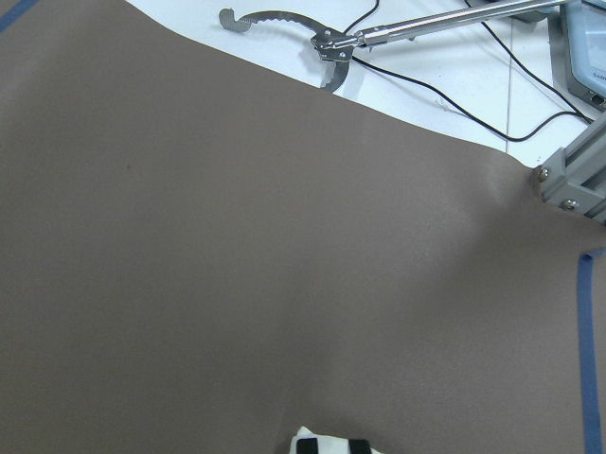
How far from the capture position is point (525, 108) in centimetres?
51.7

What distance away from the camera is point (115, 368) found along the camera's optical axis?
194 millimetres

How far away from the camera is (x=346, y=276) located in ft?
0.791

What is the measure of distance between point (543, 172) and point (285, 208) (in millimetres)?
175

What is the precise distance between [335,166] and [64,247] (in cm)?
15.9

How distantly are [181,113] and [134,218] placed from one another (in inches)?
3.13

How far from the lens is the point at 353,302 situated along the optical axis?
0.769ft

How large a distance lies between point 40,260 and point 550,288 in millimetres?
282

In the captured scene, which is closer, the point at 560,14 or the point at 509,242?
the point at 509,242

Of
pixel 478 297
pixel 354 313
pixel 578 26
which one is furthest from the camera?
pixel 578 26

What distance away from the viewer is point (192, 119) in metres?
0.273

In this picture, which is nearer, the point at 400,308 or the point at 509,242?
the point at 400,308

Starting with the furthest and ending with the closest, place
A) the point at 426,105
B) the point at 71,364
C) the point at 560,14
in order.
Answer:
the point at 560,14 > the point at 426,105 > the point at 71,364

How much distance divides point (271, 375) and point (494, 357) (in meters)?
0.121

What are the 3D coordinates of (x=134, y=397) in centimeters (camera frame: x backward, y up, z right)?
(-19.0, -7.3, -7.3)

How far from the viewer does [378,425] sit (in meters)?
0.205

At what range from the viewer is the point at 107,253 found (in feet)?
0.719

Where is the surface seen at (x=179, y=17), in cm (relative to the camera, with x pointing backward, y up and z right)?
(-46.1, 22.3, -13.0)

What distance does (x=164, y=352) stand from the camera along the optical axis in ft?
0.661

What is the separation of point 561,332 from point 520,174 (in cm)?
10.8

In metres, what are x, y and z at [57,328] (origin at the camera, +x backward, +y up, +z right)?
(-0.197, -0.044, -0.110)

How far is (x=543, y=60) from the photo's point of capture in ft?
1.898
